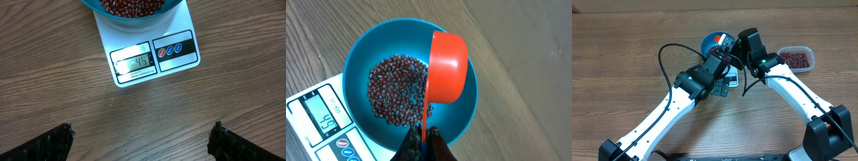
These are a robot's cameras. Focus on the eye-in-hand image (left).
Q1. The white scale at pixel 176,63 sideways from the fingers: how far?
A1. Right 56 mm

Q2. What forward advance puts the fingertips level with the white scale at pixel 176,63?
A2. 164 mm

